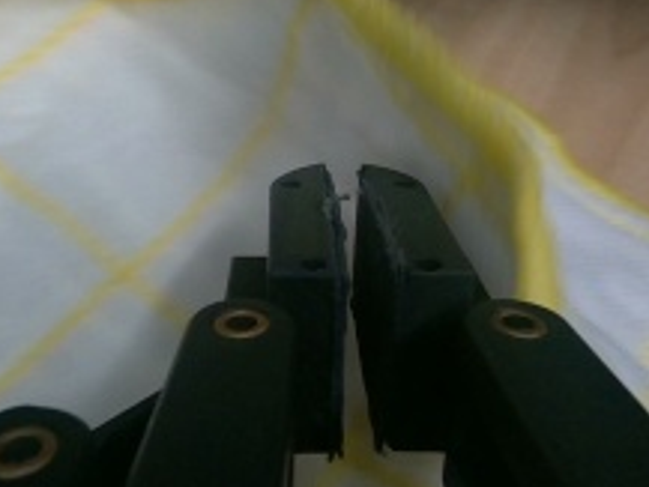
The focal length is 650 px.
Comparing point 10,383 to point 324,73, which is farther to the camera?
point 324,73

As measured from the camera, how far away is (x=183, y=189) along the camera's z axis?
10.6 centimetres

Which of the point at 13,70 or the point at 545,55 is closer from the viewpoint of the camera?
the point at 13,70

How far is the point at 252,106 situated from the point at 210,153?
0.015 m

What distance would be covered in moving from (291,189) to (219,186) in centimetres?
1.9

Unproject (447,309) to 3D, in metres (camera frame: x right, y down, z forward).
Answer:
(0.014, 0.008, 0.077)

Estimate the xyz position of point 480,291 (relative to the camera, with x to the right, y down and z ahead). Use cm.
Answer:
(1.9, 0.6, 8.0)

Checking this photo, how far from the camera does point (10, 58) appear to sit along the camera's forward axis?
0.423 feet

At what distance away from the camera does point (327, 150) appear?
11.8 centimetres

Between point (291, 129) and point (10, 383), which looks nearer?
point (10, 383)

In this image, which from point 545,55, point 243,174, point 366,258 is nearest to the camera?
point 366,258

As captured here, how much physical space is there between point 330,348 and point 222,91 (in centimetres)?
6.3

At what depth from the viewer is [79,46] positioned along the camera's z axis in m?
0.128

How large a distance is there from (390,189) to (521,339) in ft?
0.109

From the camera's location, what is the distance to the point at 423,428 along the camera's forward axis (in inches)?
3.19

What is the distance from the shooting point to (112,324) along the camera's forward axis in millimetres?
104

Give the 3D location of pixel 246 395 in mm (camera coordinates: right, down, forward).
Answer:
(-7, 14, 61)

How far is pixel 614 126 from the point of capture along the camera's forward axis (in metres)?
0.163

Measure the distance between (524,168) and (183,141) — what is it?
0.058 m

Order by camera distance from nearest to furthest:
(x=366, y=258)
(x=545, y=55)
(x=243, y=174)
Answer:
(x=366, y=258) < (x=243, y=174) < (x=545, y=55)

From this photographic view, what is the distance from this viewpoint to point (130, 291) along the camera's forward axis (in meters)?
0.102

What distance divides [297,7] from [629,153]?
9.0 cm

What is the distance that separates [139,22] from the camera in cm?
13.0
